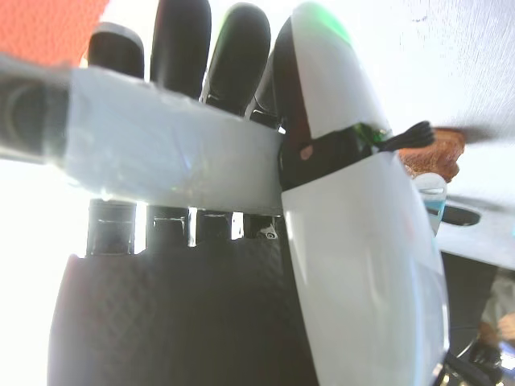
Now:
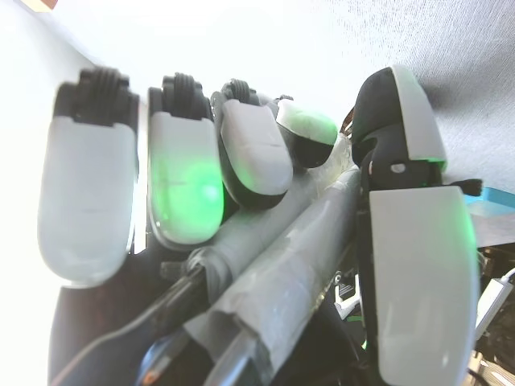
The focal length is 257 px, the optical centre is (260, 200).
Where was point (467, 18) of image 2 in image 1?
[495, 82]
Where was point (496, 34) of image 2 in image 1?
out of view
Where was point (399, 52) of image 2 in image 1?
[431, 108]
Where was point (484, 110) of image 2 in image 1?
out of view
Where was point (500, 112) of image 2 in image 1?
out of view
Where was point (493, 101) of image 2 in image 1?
out of view
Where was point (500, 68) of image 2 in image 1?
out of view
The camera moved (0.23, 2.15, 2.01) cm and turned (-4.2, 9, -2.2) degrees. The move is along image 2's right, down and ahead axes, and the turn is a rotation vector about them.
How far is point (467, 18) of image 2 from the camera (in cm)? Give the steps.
Match in image 1: (495, 82)
Lens distortion: too large to triangulate
Depth ≈ 11.3 cm
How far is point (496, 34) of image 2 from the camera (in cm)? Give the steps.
Match in image 1: out of view, so can't triangulate
Depth ≈ 11.4 cm
